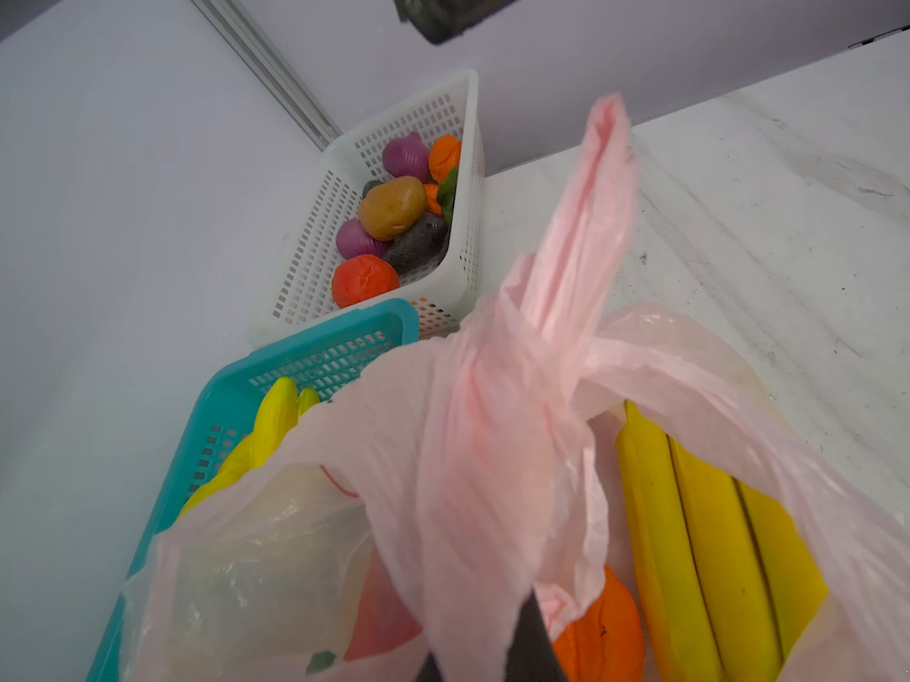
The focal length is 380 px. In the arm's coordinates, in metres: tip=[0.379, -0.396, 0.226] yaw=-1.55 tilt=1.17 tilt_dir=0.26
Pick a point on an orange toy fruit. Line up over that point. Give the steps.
Orange toy fruit: pixel (603, 638)
Where the gripper would land: (618, 600)
Gap right in the picture ≈ -0.007 m
Gap up in the picture ≈ -0.014 m
Picture right, in the arm's axes = (cos(yaw), sin(yaw)) = (cos(-1.55), sin(-1.55)) = (0.021, -1.000)
Picture up, in the arm's axes = (-sin(yaw), cos(yaw)) = (1.000, 0.021)
Move = gap right × picture right + gap up × picture up = -0.007 × (0.021, -1.000) + (-0.014) × (1.000, 0.021) = (-0.014, 0.007) m
Target = tip + move = (0.379, -0.396) + (-0.014, 0.007) = (0.365, -0.389) m
Length of the move = √((-0.014)² + 0.007²) = 0.016 m
Lined up before the move (within 0.02 m)? 0.016 < 0.02, so yes
